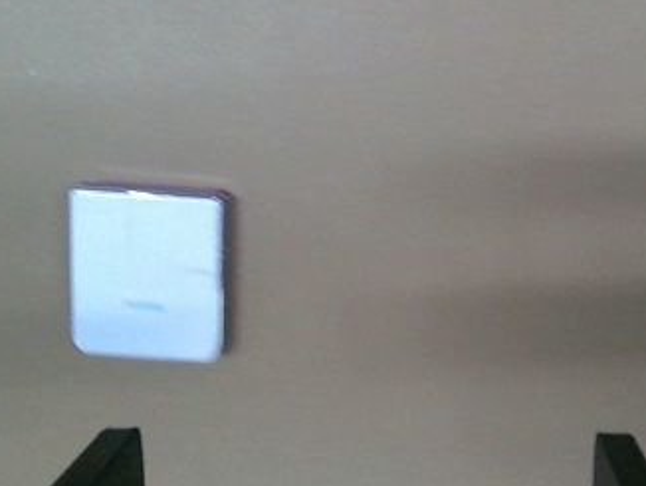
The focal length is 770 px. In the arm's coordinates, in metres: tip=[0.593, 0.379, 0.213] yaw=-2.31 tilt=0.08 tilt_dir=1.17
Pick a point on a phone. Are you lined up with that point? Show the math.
Phone: pixel (145, 270)
Spot straight below the gripper: (434, 231)
Gap right in the image ≈ -0.142 m
Gap up in the image ≈ -0.017 m
Image right, in the arm's axes = (cos(yaw), sin(yaw)) = (cos(-2.31), sin(-2.31)) = (-0.674, -0.739)
Image up, in the arm's axes = (-sin(yaw), cos(yaw)) = (0.739, -0.674)
Move = gap right × image right + gap up × image up = -0.142 × (-0.674, -0.739) + (-0.017) × (0.739, -0.674) = (0.083, 0.116) m
Goal = tip + move = (0.593, 0.379) + (0.083, 0.116) = (0.676, 0.495) m
Distance to move = √(0.083² + 0.116²) = 0.143 m
Lined up (within 0.02 m)? 0.143 ≥ 0.02, so no
